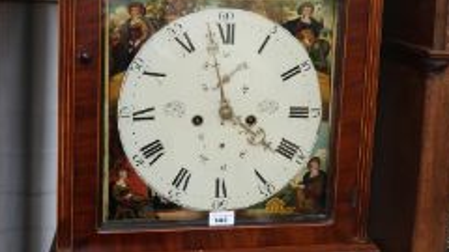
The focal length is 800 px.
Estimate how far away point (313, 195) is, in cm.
126.8
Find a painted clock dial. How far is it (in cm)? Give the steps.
Location: (219, 109)
Edges: (141, 176), (300, 42)
Apparent size = √((300 - 141)² + (176 - 42)²) = 208 px
Real size ≈ 31.9 cm
Depth = focal length × real size / apparent size = 800 × 31.9 / 208 = 122.7 cm
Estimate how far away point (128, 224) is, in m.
1.217
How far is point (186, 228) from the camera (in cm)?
122.6
